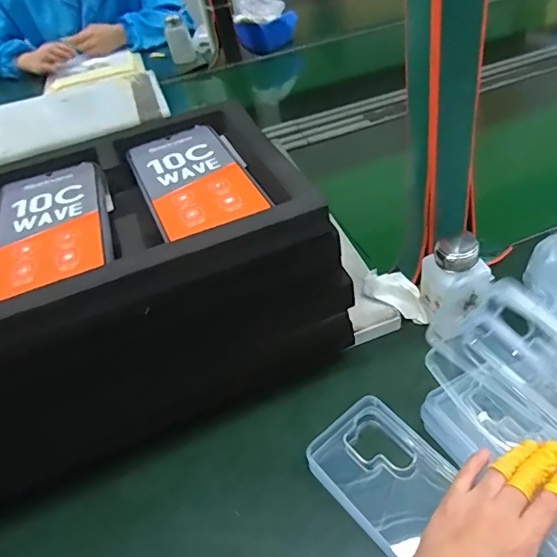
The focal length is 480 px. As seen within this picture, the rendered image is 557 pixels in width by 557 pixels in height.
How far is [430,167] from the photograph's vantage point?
1.342 feet

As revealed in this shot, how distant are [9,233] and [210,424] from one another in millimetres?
221

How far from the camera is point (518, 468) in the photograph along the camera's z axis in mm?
309

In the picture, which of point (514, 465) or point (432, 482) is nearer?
point (514, 465)

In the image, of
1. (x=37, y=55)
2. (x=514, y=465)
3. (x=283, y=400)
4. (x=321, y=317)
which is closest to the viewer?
(x=514, y=465)

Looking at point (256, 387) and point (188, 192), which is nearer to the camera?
point (188, 192)

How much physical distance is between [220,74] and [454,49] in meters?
0.996

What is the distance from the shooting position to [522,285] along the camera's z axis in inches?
17.47

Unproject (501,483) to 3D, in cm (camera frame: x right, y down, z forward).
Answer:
(15.4, 14.1, 30.3)

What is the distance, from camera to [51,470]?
41.8cm

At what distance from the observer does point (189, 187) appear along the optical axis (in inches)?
15.56

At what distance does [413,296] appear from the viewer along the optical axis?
482mm

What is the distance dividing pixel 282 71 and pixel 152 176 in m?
0.987

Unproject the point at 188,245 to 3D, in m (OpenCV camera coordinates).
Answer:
(-0.055, -0.020, 0.321)

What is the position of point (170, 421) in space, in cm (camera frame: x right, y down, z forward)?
(-9.2, 12.7, 43.4)

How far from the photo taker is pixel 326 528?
362mm

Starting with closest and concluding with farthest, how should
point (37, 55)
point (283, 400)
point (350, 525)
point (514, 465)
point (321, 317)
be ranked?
point (514, 465)
point (350, 525)
point (321, 317)
point (283, 400)
point (37, 55)

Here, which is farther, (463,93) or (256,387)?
(256,387)

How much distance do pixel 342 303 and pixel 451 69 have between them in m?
0.201

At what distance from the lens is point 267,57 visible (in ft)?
4.113

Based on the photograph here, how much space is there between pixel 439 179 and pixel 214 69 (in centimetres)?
97.0

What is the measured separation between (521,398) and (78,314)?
0.342m

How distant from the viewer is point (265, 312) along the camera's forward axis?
0.376 m
